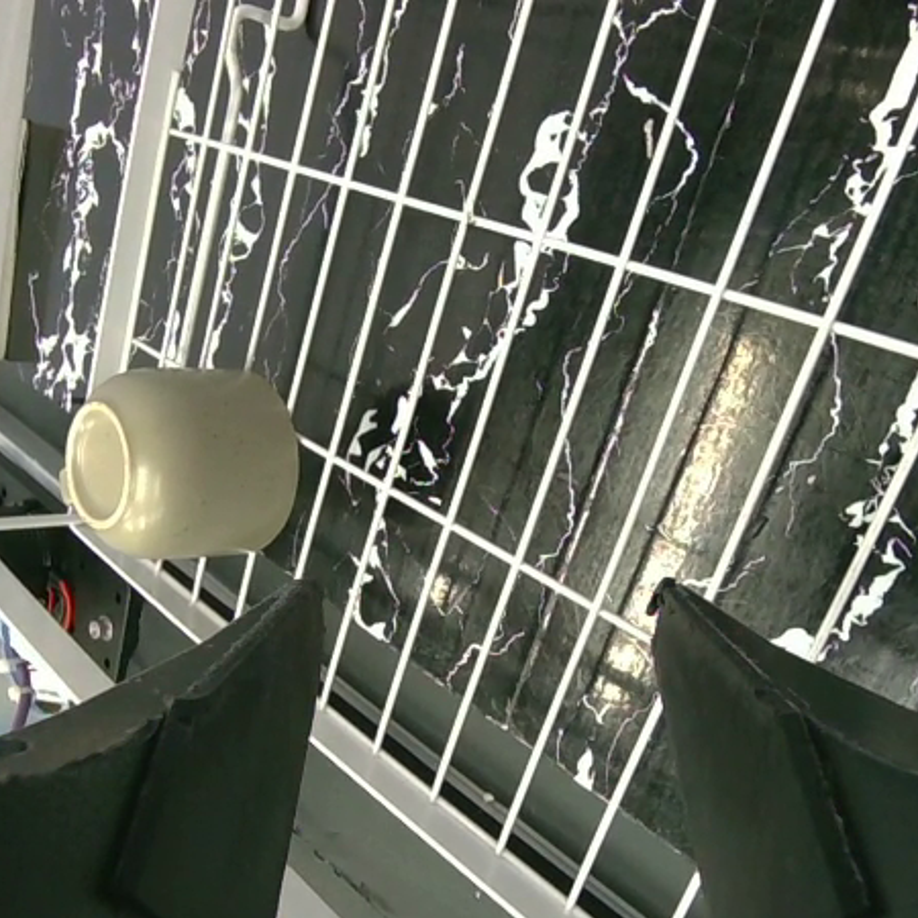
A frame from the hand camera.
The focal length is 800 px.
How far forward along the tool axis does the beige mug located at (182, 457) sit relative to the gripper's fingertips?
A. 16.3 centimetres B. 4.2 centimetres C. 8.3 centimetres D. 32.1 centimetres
C.
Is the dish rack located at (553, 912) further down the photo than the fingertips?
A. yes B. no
A.
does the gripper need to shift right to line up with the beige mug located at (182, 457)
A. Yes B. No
B.
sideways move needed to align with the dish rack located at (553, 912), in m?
0.019 metres to the right.
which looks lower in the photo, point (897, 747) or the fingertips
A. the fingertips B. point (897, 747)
B.
